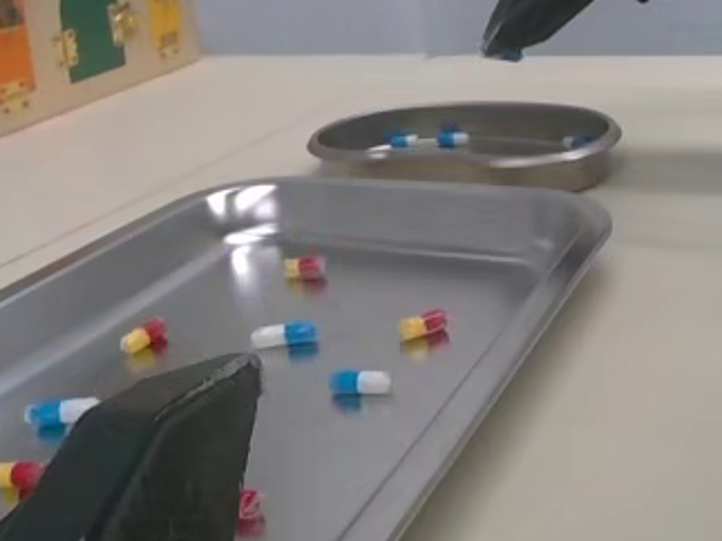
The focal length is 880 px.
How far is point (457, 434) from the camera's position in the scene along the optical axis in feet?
0.735

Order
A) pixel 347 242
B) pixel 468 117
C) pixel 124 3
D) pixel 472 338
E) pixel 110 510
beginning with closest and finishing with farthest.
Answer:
pixel 110 510 < pixel 472 338 < pixel 347 242 < pixel 468 117 < pixel 124 3

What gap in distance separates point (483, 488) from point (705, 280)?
148mm

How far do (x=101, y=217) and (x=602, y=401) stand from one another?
0.326m

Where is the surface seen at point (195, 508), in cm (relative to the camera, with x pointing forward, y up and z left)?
(8.2, -2.2, 1.5)

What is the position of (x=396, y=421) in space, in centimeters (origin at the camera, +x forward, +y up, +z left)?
(27.2, -4.7, -1.2)

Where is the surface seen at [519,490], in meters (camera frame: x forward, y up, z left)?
(0.232, -0.059, -0.043)

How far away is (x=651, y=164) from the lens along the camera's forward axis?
45.1 centimetres

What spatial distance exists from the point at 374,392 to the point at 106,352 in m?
0.116

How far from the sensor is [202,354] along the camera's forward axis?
0.332 metres

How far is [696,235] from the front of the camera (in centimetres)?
36.6

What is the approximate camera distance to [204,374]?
0.091 m

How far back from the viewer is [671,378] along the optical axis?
0.270m

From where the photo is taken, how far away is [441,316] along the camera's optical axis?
32.3cm

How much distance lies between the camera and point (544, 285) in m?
0.299

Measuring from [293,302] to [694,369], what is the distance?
0.533 feet

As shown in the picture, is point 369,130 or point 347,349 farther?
point 369,130

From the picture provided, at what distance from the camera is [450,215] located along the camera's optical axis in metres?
0.383

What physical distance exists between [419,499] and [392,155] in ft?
0.883

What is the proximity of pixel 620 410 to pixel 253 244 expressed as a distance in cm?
21.7

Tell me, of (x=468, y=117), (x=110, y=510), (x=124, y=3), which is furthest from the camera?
(x=124, y=3)

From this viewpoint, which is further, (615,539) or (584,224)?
(584,224)

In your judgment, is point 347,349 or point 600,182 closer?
point 347,349
